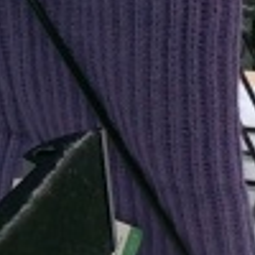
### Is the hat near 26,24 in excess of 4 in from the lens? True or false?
True

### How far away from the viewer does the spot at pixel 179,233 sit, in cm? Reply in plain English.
The spot at pixel 179,233 has a depth from the camera of 21.2 cm.

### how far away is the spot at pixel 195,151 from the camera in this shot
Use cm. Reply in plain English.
The spot at pixel 195,151 has a depth from the camera of 19.4 cm.

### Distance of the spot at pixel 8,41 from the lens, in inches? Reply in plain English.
The spot at pixel 8,41 appears at a camera distance of 8.6 in.

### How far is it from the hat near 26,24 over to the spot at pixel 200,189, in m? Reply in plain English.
The straight-line distance between the hat near 26,24 and the spot at pixel 200,189 is 0.085 m.

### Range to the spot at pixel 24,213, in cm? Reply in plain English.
The distance from the camera to the spot at pixel 24,213 is 7.6 cm.

